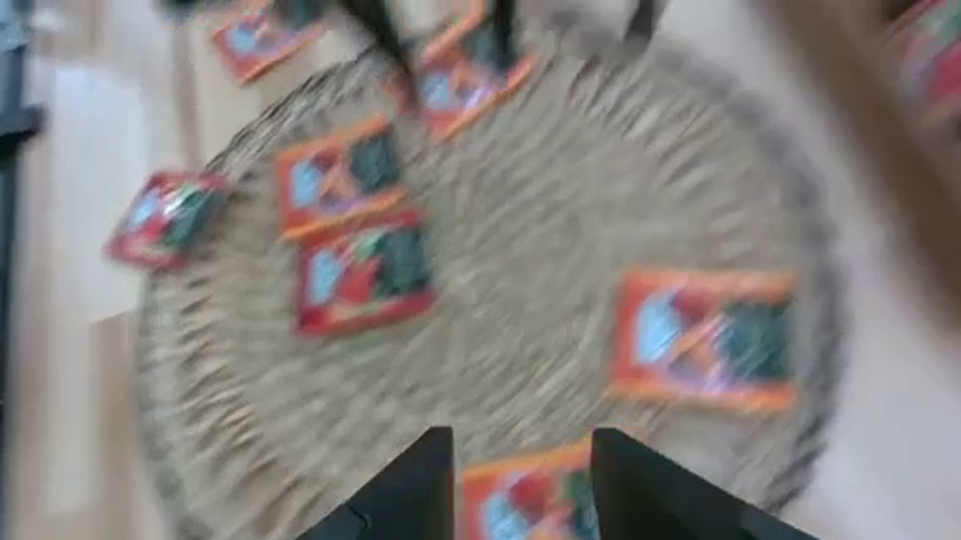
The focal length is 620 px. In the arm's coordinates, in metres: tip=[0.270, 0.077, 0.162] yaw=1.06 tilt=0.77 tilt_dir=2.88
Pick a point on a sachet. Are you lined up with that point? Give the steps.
Sachet: pixel (529, 539)
Going straight down, the gripper lands at: (578, 530)
Offset right in the picture ≈ -0.020 m
Offset up in the picture ≈ -0.003 m
Picture right, in the arm's axes = (cos(yaw), sin(yaw)) = (cos(1.06), sin(1.06)) = (0.489, 0.872)
Picture up, in the arm's axes = (-sin(yaw), cos(yaw)) = (-0.872, 0.489)
Move = offset right × picture right + offset up × picture up = -0.020 × (0.489, 0.872) + (-0.003) × (-0.872, 0.489) = (-0.007, -0.019) m
Target = tip + move = (0.270, 0.077) + (-0.007, -0.019) = (0.263, 0.058) m
Distance to move = √((-0.007)² + (-0.019)²) = 0.02025 m
Lined up (within 0.02 m)? 0.02025 ≥ 0.02, so no
